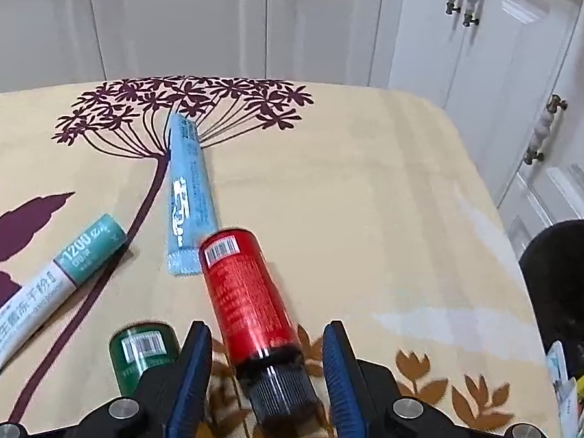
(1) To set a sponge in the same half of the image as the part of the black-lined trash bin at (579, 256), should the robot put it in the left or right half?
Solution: right
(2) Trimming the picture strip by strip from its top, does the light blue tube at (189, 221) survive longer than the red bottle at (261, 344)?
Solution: no
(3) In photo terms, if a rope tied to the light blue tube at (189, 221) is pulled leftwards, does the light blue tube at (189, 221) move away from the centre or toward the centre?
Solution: away from the centre
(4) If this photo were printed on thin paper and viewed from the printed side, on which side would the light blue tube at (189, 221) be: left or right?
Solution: left
